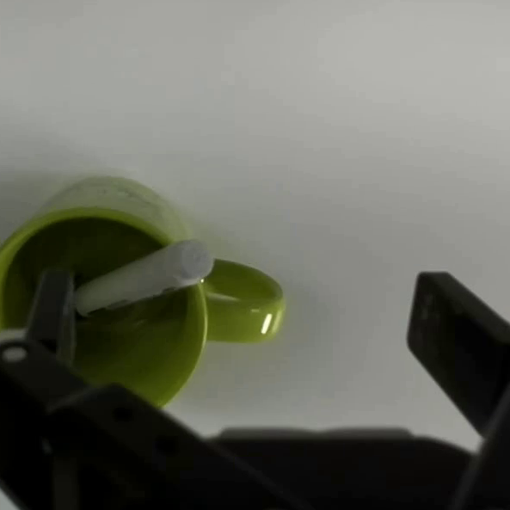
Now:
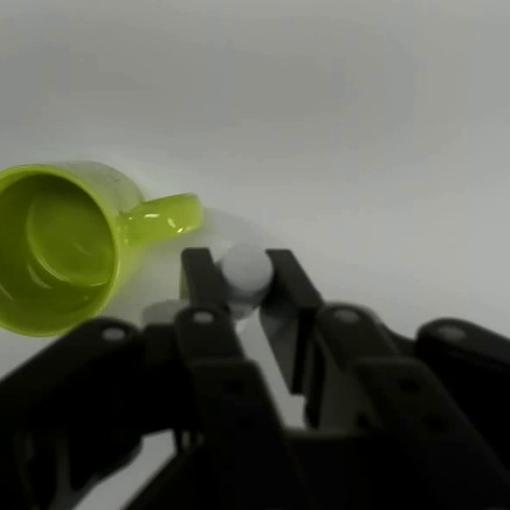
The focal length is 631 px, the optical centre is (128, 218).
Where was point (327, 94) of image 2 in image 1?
[311, 165]
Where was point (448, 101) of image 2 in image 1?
[442, 175]
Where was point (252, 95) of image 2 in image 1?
[226, 164]
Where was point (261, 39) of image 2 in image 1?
[237, 99]
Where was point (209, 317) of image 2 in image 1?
on the gripper
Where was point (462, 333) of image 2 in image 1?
on the gripper
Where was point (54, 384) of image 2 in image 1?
on the gripper
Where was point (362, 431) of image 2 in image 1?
on the gripper
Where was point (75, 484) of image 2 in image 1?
on the gripper
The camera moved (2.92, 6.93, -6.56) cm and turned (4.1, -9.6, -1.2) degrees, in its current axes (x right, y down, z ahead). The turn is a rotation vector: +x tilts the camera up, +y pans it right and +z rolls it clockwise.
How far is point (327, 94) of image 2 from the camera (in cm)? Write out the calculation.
In image 1: (311, 165)
Lens distortion: small
Corrected for the turn = (311, 165) rotated by (-4.1, 9.6, 1.2) degrees = (433, 214)
Disparity in y = 214 - 94 = 120 px
Pixels from centre = 214 - 218 = -4 px
Depth = (focal length * move down - pixels from centre * move ahead) / disparity = (631 * 6.93 - (-4) * (-6.56)) / 120 = (4372.83 - 26.24) / 120 = 4346.59 / 120 = 36.2 cm
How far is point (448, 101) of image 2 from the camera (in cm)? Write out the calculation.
In image 1: (442, 175)
Lens distortion: small
Corrected for the turn = (442, 175) rotated by (-4.1, 9.6, 1.2) degrees = (587, 227)
Disparity in x = 587 - 448 = 139 px
Pixels from centre = 587 - 128 = 459 px
Depth = (focal length * move right - pixels from centre * move ahead) / disparity = (631 * 2.92 - 459 * (-6.56)) / 139 = (1842.52 - (-3011.04)) / 139 = 4853.56 / 139 = 34.9 cm
